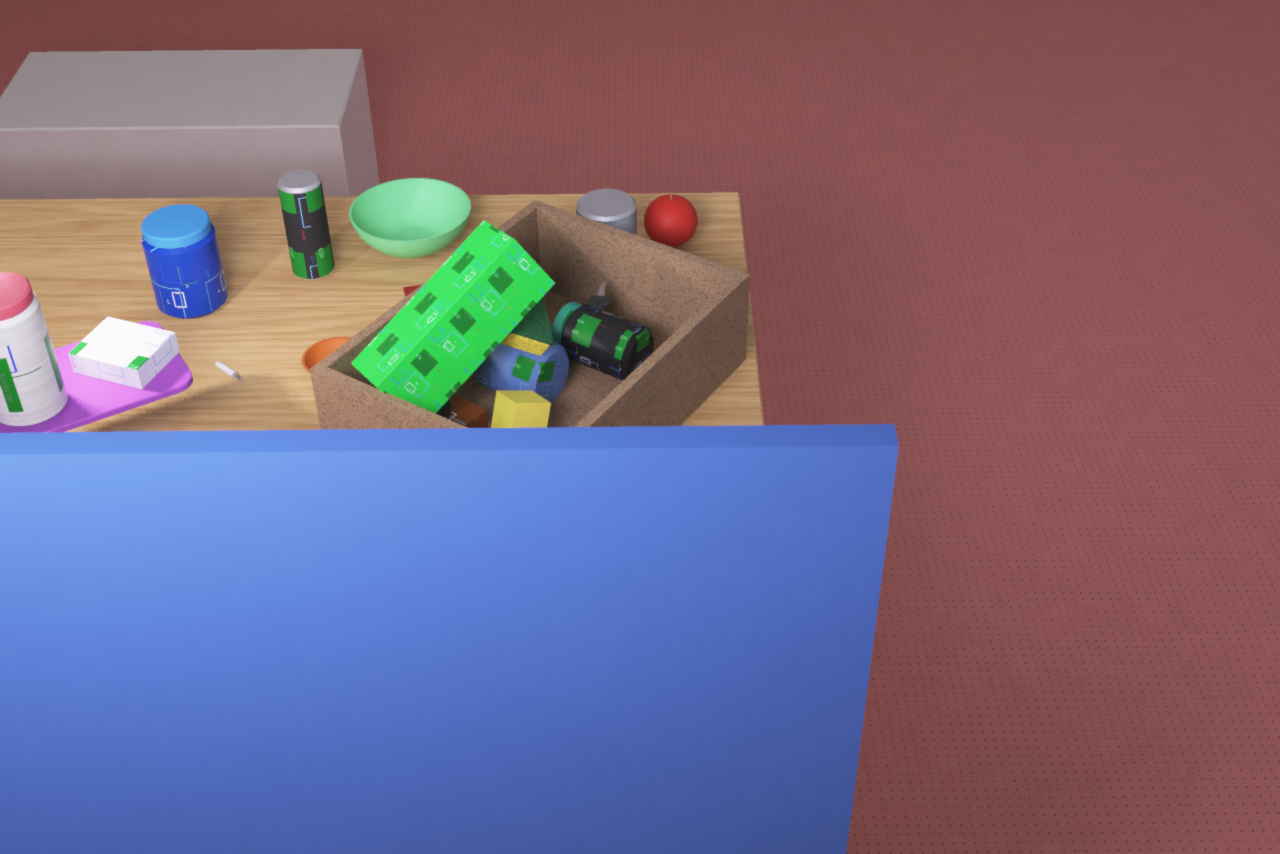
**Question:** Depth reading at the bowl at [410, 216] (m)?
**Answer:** 2.07 metres

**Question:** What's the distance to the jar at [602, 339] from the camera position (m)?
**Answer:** 1.77 metres

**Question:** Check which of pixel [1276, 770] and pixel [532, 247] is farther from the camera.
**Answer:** pixel [1276, 770]

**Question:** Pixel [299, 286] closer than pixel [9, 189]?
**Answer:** yep

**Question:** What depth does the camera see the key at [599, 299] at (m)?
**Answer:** 1.81 metres

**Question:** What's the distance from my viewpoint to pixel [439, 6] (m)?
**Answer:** 4.28 metres

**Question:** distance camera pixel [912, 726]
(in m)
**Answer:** 2.33 metres

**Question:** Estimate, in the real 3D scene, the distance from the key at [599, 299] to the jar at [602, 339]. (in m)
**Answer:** 0.07 metres

